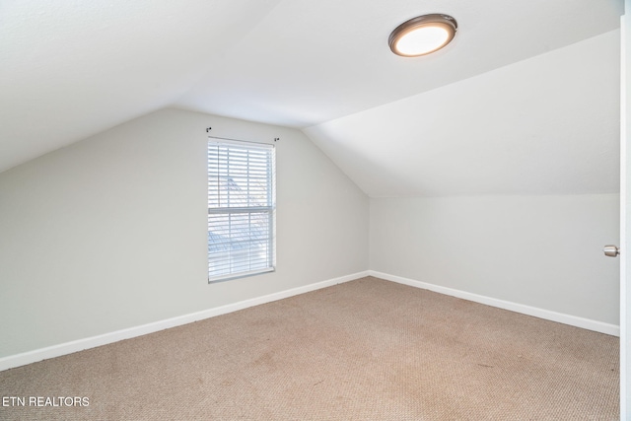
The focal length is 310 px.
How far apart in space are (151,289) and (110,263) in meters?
0.40

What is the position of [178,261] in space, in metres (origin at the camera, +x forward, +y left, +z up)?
(2.90, 1.29, -0.48)

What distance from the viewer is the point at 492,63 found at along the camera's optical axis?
197 cm

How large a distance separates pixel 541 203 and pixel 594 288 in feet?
2.77

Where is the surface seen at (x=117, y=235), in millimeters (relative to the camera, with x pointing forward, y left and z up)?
(2580, 1653, -206)

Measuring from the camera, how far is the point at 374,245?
4.59m

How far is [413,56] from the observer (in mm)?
1827

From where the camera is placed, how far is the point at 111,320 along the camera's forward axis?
2551 millimetres

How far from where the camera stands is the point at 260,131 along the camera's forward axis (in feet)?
11.2

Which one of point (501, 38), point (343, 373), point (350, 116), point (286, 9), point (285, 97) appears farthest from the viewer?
point (350, 116)

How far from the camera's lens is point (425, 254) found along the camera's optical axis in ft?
13.0

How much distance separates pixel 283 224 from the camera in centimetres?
364

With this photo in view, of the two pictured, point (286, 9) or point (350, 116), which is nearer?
point (286, 9)

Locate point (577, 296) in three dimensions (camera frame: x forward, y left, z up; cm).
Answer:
(280, -238, -78)

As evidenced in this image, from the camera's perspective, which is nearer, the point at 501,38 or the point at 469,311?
the point at 501,38

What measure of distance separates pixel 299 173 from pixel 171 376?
2448 mm

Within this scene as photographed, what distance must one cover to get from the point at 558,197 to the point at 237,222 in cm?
317

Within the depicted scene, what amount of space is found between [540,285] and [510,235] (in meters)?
0.54

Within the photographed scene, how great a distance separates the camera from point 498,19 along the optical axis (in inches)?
59.9

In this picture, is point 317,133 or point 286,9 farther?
point 317,133

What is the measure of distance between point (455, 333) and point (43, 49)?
10.1ft

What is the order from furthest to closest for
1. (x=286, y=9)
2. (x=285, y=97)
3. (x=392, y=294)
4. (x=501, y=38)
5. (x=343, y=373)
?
(x=392, y=294) → (x=285, y=97) → (x=343, y=373) → (x=501, y=38) → (x=286, y=9)

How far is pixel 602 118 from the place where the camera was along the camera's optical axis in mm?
2072
